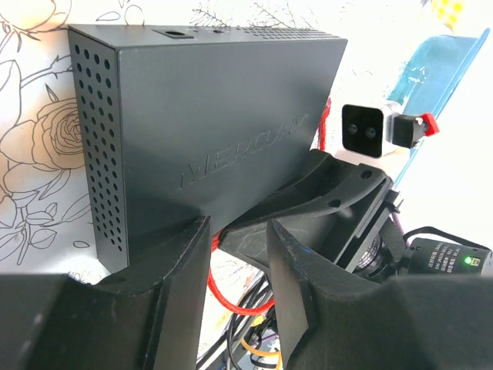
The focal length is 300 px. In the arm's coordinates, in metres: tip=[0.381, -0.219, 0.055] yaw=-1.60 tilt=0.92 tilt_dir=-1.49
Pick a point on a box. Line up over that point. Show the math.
Box: at (209, 116)
Where the gripper would land: (215, 210)
Error right in the picture ≈ -0.002 m
Error up in the picture ≈ 0.058 m
Picture right, in the arm's axes = (cos(yaw), sin(yaw)) = (cos(-1.60), sin(-1.60)) = (-0.029, -1.000)
Picture up, in the arm's axes = (-sin(yaw), cos(yaw)) = (1.000, -0.029)
Move = error right · picture right + error up · picture up = -0.002 · (-0.029, -1.000) + 0.058 · (1.000, -0.029) = (0.058, 0.000) m
Goal = tip + move = (0.381, -0.219) + (0.058, 0.000) = (0.439, -0.219) m
Distance to move = √(0.058² + 0.000²) = 0.058 m
Lined up before the move (within 0.02 m)? 0.058 ≥ 0.02, so no
